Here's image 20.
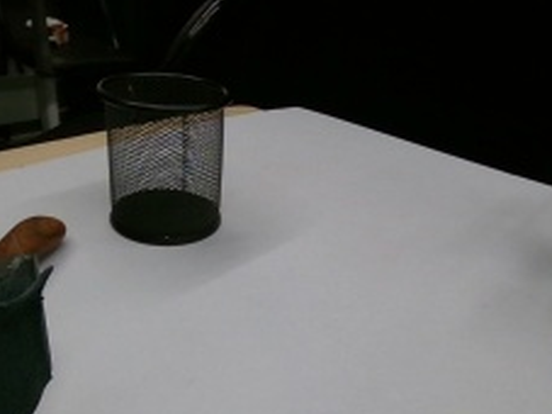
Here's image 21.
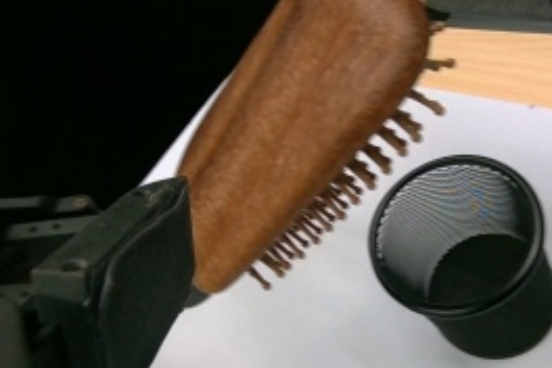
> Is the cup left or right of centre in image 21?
right
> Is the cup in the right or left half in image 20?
left
